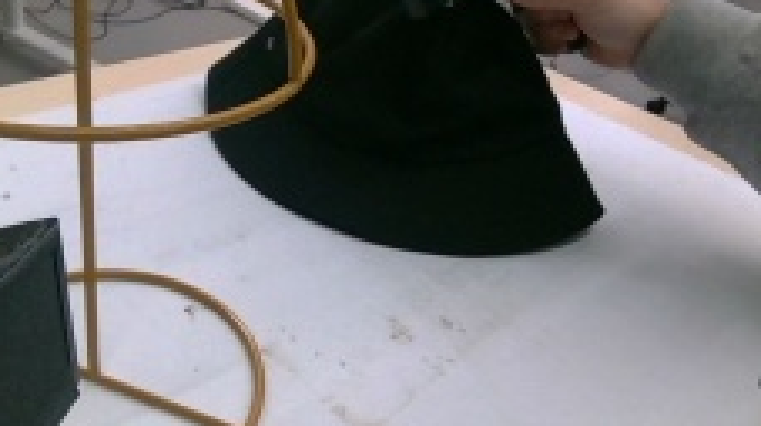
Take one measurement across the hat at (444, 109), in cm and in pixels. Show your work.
True span: about 18.4 cm
Opposite edges: (366, 240), (504, 11)
Span in the image = sqrt((504 - 366)^2 + (240 - 11)^2) = 267 px
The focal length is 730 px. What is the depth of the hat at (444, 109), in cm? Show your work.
Depth = focal length * true span / span in the image = 730 * 18.4 / 267 = 50.3 cm
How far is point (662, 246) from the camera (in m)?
0.536
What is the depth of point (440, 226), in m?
0.485
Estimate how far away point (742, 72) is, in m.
0.443
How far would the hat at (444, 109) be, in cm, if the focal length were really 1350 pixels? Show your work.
Depth = focal length * true span / span in the image = 1350 * 18.4 / 267 = 93.0 cm
